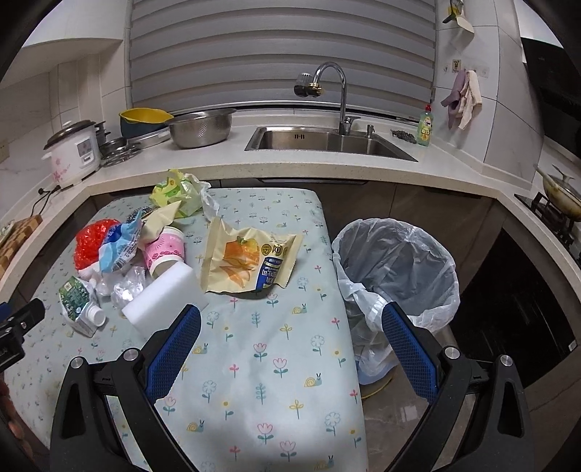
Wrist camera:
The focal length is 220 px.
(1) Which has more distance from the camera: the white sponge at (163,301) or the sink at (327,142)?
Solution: the sink
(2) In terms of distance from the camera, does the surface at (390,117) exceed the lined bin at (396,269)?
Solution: yes
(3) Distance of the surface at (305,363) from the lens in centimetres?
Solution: 22.7 centimetres
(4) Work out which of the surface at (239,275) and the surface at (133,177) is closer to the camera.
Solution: the surface at (239,275)
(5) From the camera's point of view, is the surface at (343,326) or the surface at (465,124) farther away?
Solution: the surface at (465,124)
